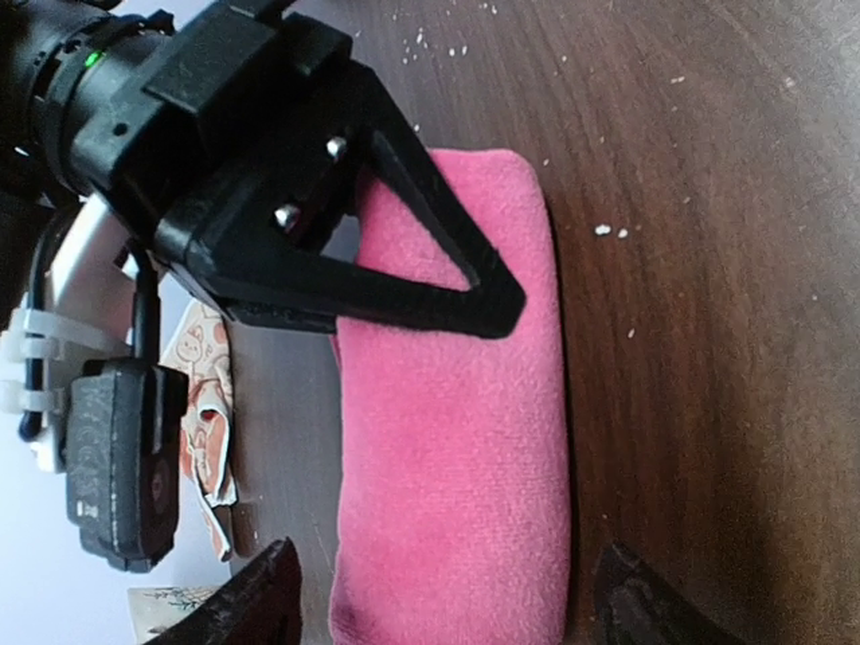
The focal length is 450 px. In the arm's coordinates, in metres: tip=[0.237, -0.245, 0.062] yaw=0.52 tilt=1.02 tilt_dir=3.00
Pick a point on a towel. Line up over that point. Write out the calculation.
Towel: at (454, 530)
Where the gripper would land: (472, 562)
Gap right in the image ~ -0.004 m
Gap up in the image ~ 0.008 m
Image right, in the arm's axes = (cos(yaw), sin(yaw)) = (cos(0.52), sin(0.52)) = (0.868, 0.497)
Image up, in the arm's axes = (-sin(yaw), cos(yaw)) = (-0.497, 0.868)
Move = gap right * image right + gap up * image up = -0.004 * (0.868, 0.497) + 0.008 * (-0.497, 0.868) = (-0.007, 0.005) m
New position = tip + move = (0.237, -0.245) + (-0.007, 0.005) = (0.230, -0.240) m
Distance to move = sqrt((-0.007)**2 + 0.005**2) = 0.009 m
Lined up before the move (within 0.02 m)? 0.009 < 0.02, so yes
